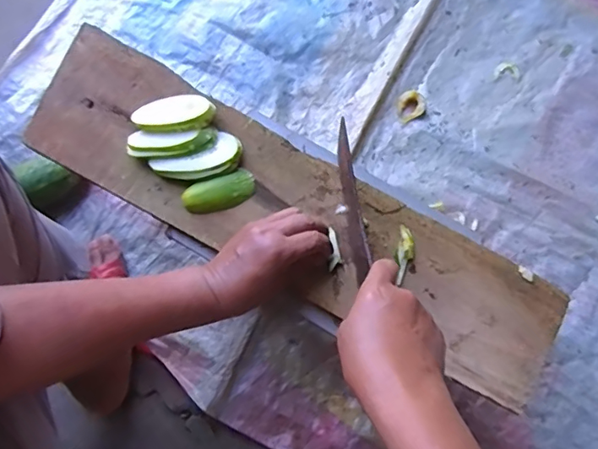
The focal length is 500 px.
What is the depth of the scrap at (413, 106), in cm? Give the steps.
Opposite edges: (409, 89), (409, 121)
Actual size ~ 5.1 cm
Apparent size = 121 - 89 = 32 px
Distance from the camera = focal length * actual size / apparent size = 500 * 5.1 / 32 = 79.7 cm
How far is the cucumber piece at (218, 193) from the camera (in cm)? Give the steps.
Opposite edges: (183, 205), (254, 181)
Actual size ~ 8.2 cm
Apparent size = sqrt((254 - 183)**2 + (205 - 181)**2) = 75 px
Distance from the camera = focal length * actual size / apparent size = 500 * 8.2 / 75 = 54.7 cm
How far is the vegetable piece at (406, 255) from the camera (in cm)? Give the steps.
Opposite edges: (408, 228), (399, 286)
Actual size ~ 6.2 cm
Apparent size = sqrt((408 - 399)**2 + (286 - 228)**2) = 59 px
Distance from the camera = focal length * actual size / apparent size = 500 * 6.2 / 59 = 52.5 cm
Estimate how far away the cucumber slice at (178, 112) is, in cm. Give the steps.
Opposite edges: (130, 118), (216, 108)
Actual size ~ 9.6 cm
Apparent size = sqrt((216 - 130)**2 + (118 - 108)**2) = 87 px
Distance from the camera = focal length * actual size / apparent size = 500 * 9.6 / 87 = 55.2 cm
